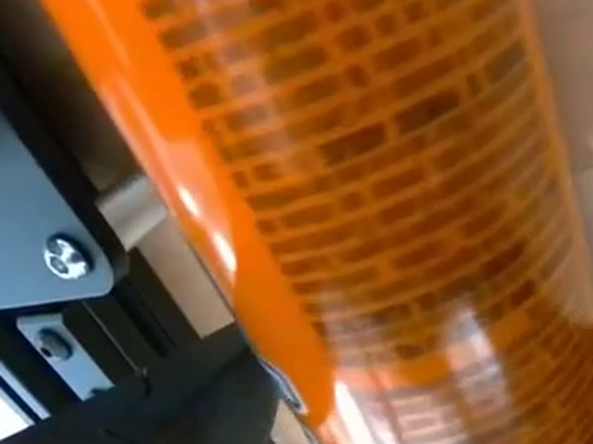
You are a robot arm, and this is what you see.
Compute the distance between the fingertips and the orange sealant tube located at [374, 192].
Options: 2.1 cm | 5.4 cm | 8.6 cm | 3.4 cm
Answer: 5.4 cm
